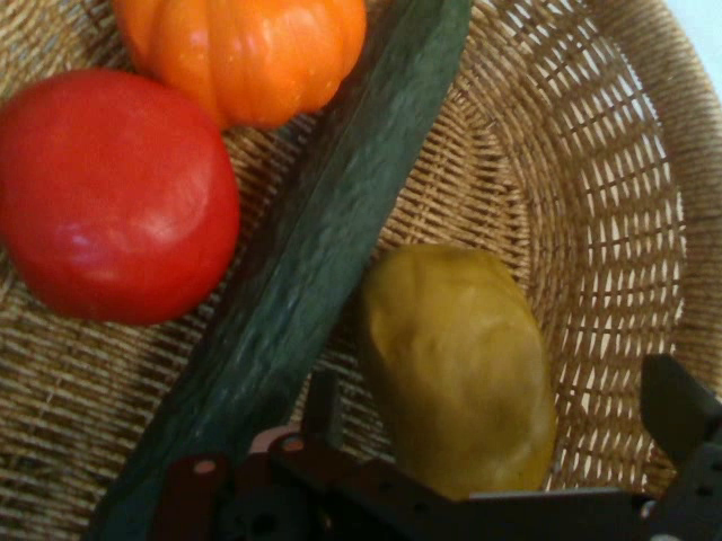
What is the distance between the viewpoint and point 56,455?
22.1 centimetres

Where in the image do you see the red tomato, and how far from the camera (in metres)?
(113, 197), 0.184 metres

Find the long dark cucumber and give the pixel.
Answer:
[309, 264]

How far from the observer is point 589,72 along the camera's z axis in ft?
0.89

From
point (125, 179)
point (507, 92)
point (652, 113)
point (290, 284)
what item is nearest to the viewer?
point (125, 179)

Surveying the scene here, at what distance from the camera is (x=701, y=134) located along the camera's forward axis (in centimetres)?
24.3

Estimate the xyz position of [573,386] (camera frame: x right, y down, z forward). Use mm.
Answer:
(79, 44, 257)

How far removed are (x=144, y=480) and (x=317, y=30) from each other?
14.3 centimetres

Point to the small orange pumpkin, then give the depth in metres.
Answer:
[243,51], 0.207 metres

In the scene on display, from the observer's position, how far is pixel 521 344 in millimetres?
213

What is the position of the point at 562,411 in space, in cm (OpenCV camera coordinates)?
(7.4, 5.3, 25.5)

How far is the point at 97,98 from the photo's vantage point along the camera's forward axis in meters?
0.19

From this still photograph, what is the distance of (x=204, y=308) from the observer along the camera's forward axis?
0.801ft

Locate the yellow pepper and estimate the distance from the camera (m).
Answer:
[461,366], 0.206 m

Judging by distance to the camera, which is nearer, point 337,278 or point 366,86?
point 337,278

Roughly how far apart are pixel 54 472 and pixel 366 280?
117mm

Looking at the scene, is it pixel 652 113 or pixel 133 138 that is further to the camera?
pixel 652 113

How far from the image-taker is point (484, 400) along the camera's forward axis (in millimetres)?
204

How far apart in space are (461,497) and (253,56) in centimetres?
14.6

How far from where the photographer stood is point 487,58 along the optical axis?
11.44 inches

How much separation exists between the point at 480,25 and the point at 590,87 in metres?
0.05
